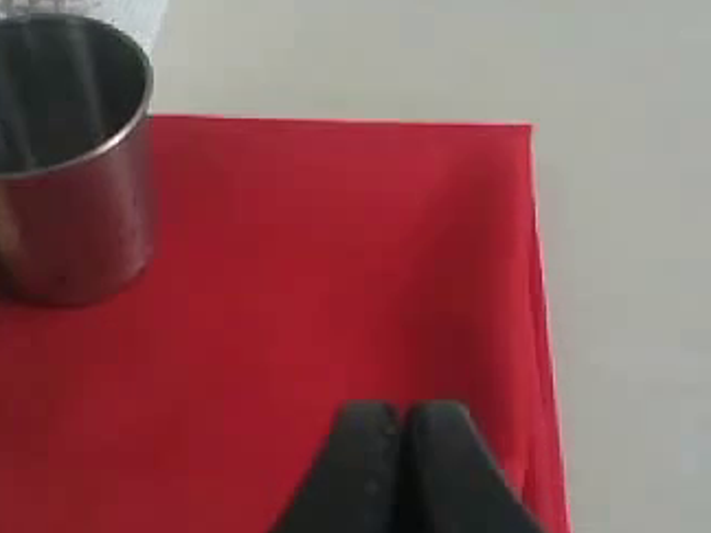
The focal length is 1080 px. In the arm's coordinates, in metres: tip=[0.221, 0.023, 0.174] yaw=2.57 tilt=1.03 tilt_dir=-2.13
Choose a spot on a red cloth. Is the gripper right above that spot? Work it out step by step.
Red cloth: pixel (249, 334)
Going straight down, the gripper lands: below the picture
Error right in the picture ≈ -0.050 m
Error up in the picture ≈ 0.142 m
Picture right, in the arm's axes = (cos(yaw), sin(yaw)) = (cos(2.57), sin(2.57)) = (-0.841, 0.541)
Picture up, in the arm's axes = (-sin(yaw), cos(yaw)) = (-0.541, -0.841)
Move = error right × picture right + error up × picture up = -0.050 × (-0.841, 0.541) + 0.142 × (-0.541, -0.841) = (-0.035, -0.146) m
New position = tip + move = (0.221, 0.023) + (-0.035, -0.146) = (0.186, -0.123) m
Length of the move = √((-0.035)² + (-0.146)²) = 0.150 m
Lined up (within 0.02 m)? 0.150 ≥ 0.02, so no
